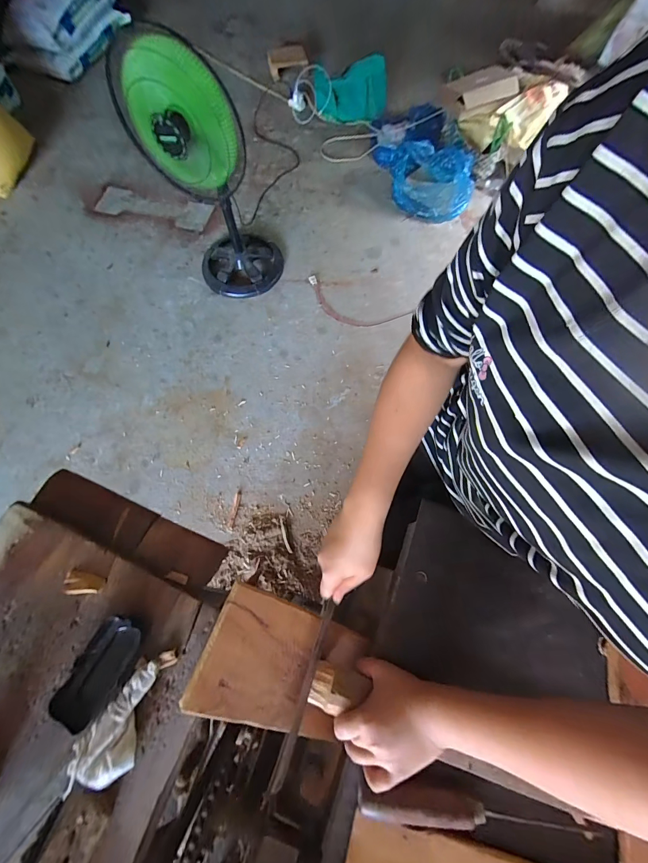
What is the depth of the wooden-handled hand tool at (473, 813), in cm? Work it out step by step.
Edges: (357, 802), (597, 830)
True span across the view ≈ 26.8 cm
Span in the image = √((597 - 357)² + (830 - 802)²) = 242 px
Focal length ≈ 340 px
Distance = focal length · true span / span in the image = 340 · 26.8 / 242 = 37.7 cm
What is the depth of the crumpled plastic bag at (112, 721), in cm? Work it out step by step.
Edges: (157, 662), (64, 797)
True span across the view ≈ 17.7 cm
Span in the image = √((157 - 64)² + (797 - 662)²) = 164 px
Distance = focal length · true span / span in the image = 340 · 17.7 / 164 = 36.7 cm
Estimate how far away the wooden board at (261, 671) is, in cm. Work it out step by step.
Edges: (185, 688), (334, 740)
True span across the view ≈ 19.5 cm
Span in the image = √((334 - 185)² + (740 - 688)²) = 158 px
Distance = focal length · true span / span in the image = 340 · 19.5 / 158 = 42.0 cm
